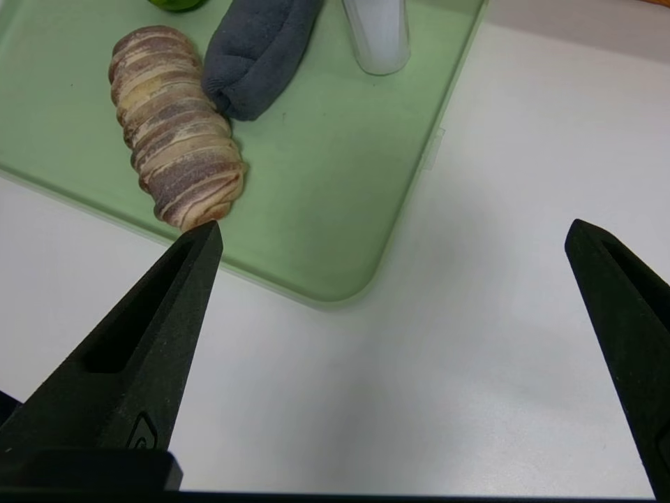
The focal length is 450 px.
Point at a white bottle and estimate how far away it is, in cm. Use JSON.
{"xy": [379, 23], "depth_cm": 26.5}
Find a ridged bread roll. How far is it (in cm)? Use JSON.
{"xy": [190, 166], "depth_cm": 28.3}
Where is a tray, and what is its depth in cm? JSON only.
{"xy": [336, 144], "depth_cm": 31.4}
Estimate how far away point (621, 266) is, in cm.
9.9
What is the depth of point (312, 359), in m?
0.289
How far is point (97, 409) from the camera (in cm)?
6.5
